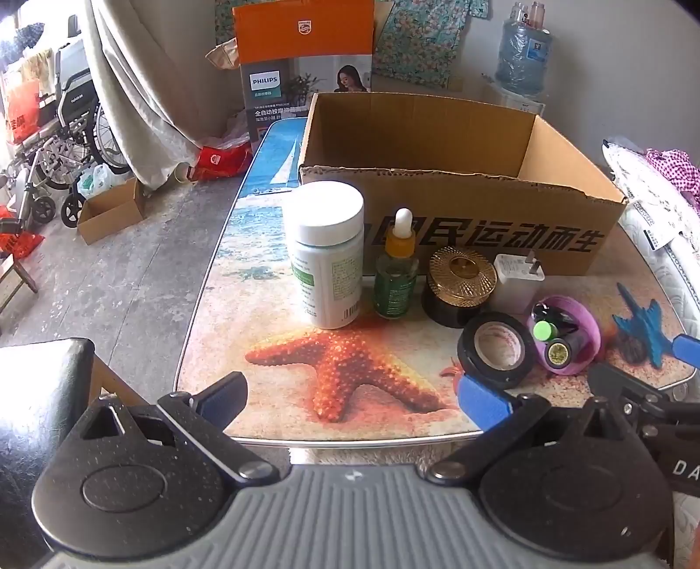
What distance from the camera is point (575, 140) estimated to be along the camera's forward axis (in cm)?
154.5

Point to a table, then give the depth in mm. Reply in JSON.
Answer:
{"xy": [350, 407], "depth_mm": 224}

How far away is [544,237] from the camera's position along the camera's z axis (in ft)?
0.85

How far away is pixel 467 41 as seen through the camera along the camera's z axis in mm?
1219

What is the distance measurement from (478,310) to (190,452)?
240 millimetres

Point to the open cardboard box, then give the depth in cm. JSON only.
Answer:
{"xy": [459, 175], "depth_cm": 21.3}

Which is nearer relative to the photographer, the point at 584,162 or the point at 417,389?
the point at 417,389

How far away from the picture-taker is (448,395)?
22.8cm

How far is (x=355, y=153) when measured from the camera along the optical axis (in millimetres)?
412

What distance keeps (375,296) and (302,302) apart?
5.9 cm

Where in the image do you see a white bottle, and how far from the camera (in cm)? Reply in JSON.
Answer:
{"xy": [326, 258], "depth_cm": 20.1}

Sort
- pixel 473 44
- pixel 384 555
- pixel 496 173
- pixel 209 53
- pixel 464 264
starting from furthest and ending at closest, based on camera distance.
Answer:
pixel 473 44
pixel 209 53
pixel 496 173
pixel 464 264
pixel 384 555

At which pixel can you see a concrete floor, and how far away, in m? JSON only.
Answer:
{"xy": [131, 271], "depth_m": 0.943}

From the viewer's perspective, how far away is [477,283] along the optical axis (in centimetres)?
23.9

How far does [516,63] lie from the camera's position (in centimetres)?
111.6

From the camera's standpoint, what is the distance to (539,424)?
76 millimetres

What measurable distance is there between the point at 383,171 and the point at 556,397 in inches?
8.78

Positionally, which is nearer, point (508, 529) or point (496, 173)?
point (508, 529)

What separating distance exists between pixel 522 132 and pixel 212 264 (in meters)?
0.44

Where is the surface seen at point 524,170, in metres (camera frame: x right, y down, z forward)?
(0.258, -0.191, 0.411)

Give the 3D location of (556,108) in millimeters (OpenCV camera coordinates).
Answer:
(1225, -1139, 1416)
